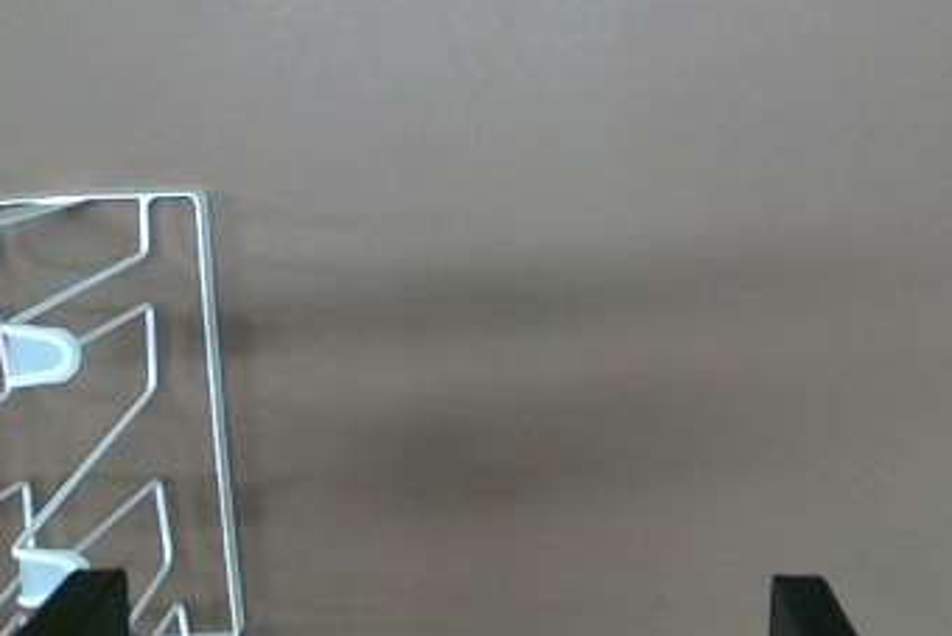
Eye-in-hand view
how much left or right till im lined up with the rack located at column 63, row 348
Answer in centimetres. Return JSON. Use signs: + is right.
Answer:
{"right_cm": -14.5}
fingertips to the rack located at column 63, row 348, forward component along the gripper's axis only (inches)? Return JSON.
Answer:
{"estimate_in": 7.8}
